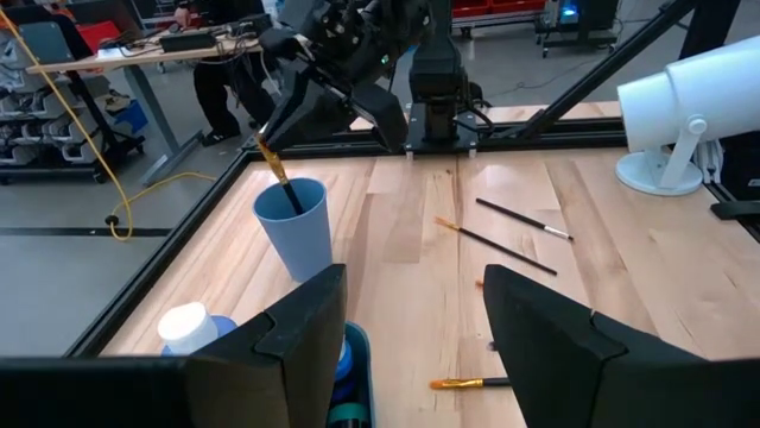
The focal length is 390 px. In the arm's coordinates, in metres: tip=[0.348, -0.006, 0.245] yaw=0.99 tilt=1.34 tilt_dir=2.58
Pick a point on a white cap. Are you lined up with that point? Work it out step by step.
White cap: at (188, 332)
Going straight down, the gripper lands: below the picture
Gap right in the picture ~ -0.132 m
Gap up in the picture ~ 0.066 m
Picture right, in the arm's axes = (cos(yaw), sin(yaw)) = (cos(0.99), sin(0.99)) = (0.549, 0.836)
Picture up, in the arm's axes = (-sin(yaw), cos(yaw)) = (-0.836, 0.549)
Move = gap right * picture right + gap up * picture up = -0.132 * (0.549, 0.836) + 0.066 * (-0.836, 0.549) = (-0.128, -0.074) m
New position = tip + move = (0.348, -0.006) + (-0.128, -0.074) = (0.220, -0.080) m
Length of the move = sqrt((-0.128)**2 + (-0.074)**2) = 0.148 m
Lined up (within 0.02 m)? 0.148 >= 0.02, so no
